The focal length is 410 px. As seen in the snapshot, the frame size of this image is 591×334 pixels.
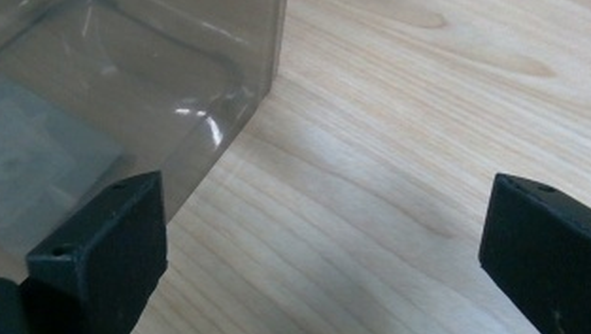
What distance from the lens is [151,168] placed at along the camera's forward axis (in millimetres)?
152

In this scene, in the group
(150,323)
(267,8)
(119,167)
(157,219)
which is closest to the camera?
(157,219)

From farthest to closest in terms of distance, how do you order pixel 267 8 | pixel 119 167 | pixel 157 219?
pixel 267 8 > pixel 119 167 > pixel 157 219

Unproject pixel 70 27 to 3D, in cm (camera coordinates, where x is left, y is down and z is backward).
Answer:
(10.3, -6.4, -18.6)

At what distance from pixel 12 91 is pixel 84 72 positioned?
3.0cm

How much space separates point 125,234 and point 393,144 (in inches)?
4.48

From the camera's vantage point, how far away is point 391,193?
0.150 m

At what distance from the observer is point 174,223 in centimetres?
14.2

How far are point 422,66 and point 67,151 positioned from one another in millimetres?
149

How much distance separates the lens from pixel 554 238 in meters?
0.073

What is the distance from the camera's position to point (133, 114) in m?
0.164

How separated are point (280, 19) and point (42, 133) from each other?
11.3cm

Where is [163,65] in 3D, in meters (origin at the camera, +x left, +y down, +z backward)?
(0.057, -0.044, -0.177)

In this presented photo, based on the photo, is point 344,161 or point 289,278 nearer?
point 289,278

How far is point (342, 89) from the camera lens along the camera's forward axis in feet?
0.567

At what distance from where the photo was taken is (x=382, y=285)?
13.4 cm

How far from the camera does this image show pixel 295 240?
140 mm

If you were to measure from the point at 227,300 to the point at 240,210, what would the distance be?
0.032m

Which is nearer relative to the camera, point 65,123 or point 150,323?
point 150,323

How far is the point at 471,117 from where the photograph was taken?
0.168 metres

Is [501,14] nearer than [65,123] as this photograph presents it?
No

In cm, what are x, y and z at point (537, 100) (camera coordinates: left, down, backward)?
(-10.0, -2.7, -17.3)
